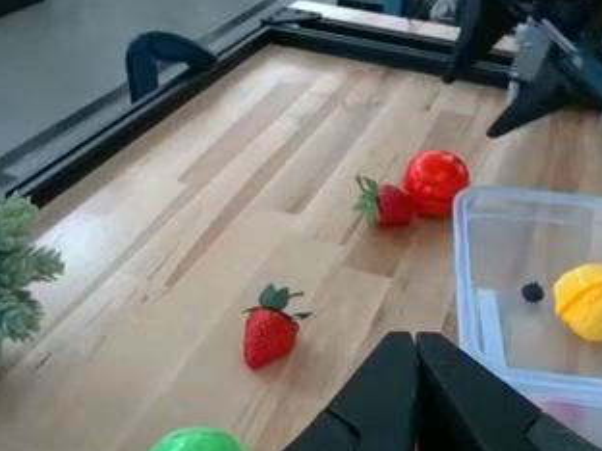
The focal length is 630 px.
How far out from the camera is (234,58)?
0.738 meters

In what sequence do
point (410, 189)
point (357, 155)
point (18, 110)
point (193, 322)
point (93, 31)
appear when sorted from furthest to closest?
point (93, 31) → point (18, 110) → point (357, 155) → point (410, 189) → point (193, 322)

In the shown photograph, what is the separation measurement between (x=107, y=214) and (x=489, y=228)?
287 millimetres

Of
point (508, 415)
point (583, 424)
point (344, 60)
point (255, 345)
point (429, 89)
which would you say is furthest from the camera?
point (344, 60)

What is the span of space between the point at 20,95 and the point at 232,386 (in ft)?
8.747

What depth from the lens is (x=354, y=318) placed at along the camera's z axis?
1.328ft

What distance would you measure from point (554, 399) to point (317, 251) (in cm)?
21.3

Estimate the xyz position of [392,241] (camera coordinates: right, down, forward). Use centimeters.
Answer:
(7.0, 1.3, 47.2)

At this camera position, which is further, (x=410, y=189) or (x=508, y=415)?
(x=410, y=189)

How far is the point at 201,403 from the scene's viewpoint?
351 mm

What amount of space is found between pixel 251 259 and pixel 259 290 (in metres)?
0.033

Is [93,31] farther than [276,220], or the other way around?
[93,31]

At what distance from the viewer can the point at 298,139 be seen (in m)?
0.603

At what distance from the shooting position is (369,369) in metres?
0.087

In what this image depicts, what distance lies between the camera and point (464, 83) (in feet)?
2.361

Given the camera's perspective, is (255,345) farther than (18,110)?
No

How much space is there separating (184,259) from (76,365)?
109mm

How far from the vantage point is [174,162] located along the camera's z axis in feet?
1.841

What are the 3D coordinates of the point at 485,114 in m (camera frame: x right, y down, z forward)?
(0.196, -0.118, 0.653)

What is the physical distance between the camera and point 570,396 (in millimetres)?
286

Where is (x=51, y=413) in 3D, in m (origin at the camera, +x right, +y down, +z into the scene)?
(-0.133, 0.102, 0.346)

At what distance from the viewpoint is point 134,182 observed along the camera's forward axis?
21.10 inches

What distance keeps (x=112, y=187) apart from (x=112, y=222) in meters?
0.048
